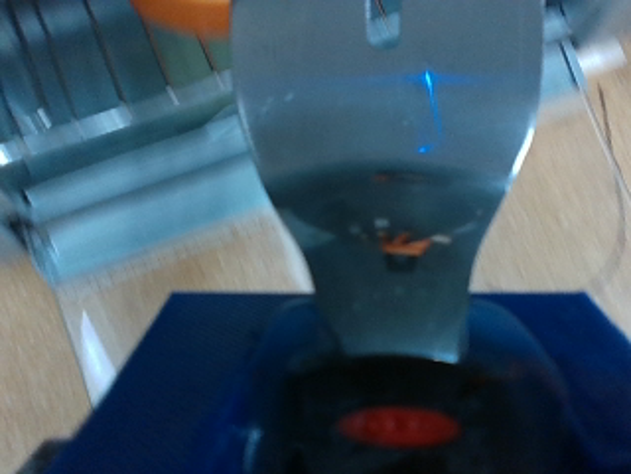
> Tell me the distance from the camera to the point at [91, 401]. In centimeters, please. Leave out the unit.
32.0
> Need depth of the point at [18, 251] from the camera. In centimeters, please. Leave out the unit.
26.6
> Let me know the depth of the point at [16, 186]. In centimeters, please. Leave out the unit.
24.0
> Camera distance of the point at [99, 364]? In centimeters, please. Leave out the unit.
32.6
